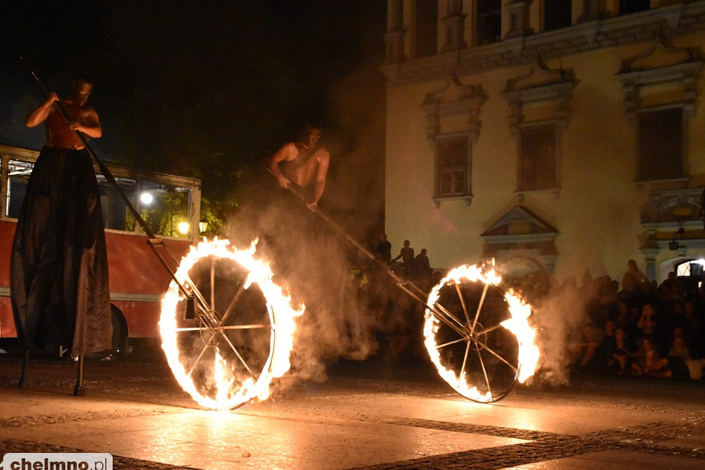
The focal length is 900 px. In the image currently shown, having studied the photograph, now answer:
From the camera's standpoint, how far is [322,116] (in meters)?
8.57

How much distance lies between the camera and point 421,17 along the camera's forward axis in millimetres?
26961

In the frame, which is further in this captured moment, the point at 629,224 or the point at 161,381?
the point at 629,224

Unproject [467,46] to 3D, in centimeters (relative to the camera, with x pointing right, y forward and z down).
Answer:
(327, 2569, -537)

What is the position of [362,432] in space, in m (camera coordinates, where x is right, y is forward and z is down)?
(0.07, 5.86, 1.28)

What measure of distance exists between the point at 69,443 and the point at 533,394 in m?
5.37

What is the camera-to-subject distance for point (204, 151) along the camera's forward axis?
27266 mm

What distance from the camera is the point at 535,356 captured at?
8049 millimetres

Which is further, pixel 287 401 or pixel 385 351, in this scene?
pixel 385 351

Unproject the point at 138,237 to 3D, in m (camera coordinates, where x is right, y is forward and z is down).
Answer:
(-3.45, 14.54, 0.04)

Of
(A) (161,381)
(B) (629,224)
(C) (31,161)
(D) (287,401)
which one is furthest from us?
(B) (629,224)

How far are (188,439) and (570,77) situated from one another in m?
20.3

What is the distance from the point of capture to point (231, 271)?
42.5ft

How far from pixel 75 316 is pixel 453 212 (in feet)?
62.6

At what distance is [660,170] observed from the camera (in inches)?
879

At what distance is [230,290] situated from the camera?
41.2ft

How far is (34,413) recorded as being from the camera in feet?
20.9

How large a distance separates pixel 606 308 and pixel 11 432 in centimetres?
1011

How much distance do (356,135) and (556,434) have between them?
2255 cm

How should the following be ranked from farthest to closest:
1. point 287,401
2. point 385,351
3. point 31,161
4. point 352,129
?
point 352,129
point 385,351
point 31,161
point 287,401

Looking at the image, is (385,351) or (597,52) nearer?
(385,351)

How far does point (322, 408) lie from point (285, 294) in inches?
37.8

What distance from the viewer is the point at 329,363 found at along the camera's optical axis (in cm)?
1270
